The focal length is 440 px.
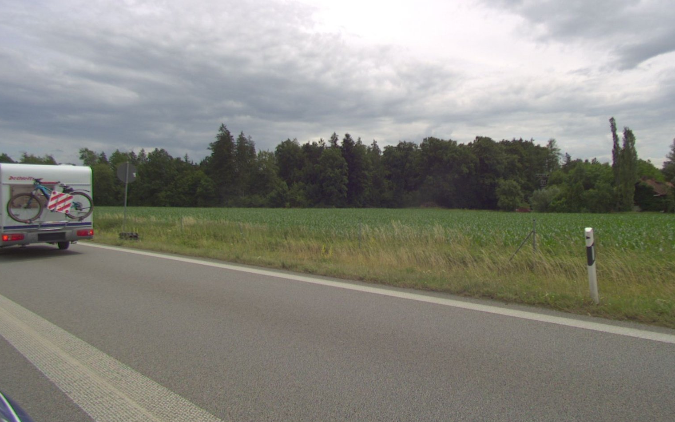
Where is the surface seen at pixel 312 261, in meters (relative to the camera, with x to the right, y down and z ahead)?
(-0.72, 1.46, 13.49)

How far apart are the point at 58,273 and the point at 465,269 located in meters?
9.84

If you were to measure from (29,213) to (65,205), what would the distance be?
2.52 ft

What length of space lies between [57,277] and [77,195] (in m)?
2.29

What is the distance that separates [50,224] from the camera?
1034 centimetres

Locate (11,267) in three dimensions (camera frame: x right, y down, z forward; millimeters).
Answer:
(-7880, 1303, 11332)

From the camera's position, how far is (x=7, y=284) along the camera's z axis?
877cm

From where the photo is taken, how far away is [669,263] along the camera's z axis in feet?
31.6

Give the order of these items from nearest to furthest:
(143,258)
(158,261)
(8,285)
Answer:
(8,285) < (158,261) < (143,258)

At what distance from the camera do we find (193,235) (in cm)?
2336

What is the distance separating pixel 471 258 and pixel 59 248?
10.5 metres

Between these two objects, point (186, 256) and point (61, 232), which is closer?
point (61, 232)

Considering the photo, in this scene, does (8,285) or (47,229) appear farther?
(47,229)

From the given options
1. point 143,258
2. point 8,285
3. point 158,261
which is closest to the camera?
point 8,285

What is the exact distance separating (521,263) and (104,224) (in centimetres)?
1080

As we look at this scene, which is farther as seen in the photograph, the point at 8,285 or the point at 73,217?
the point at 73,217

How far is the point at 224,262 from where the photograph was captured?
36.0 ft

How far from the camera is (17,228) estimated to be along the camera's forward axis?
10.7 meters

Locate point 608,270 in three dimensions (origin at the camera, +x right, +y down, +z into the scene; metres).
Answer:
(6.39, 1.37, 10.10)

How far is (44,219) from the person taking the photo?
10717 mm

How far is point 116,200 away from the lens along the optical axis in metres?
11.3

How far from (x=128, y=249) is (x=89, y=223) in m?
3.54

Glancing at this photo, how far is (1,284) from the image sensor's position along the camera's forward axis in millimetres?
8807
